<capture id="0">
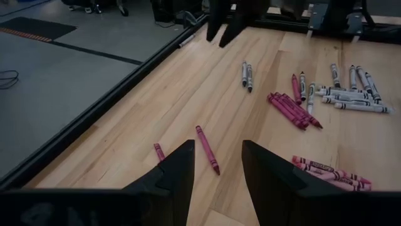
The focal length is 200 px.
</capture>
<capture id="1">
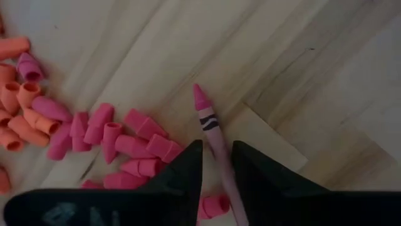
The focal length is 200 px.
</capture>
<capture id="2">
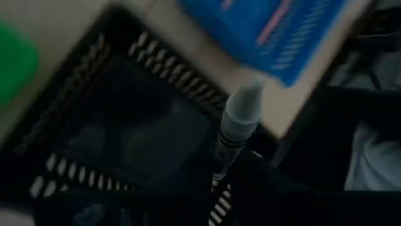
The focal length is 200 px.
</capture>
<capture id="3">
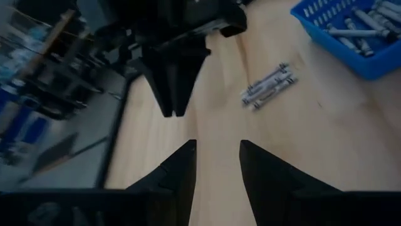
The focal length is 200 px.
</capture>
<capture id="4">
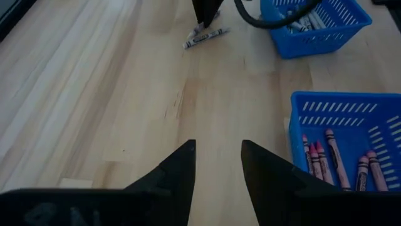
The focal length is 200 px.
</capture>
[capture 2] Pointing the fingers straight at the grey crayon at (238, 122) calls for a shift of 1 millimetre to the right and 31 millimetres up.
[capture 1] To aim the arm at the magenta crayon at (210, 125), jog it 6 millimetres to the left and 16 millimetres up.
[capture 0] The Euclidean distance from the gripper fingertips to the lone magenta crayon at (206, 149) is 194 millimetres.
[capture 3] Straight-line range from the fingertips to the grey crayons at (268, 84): 242 millimetres.
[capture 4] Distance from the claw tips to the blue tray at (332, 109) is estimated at 183 millimetres.
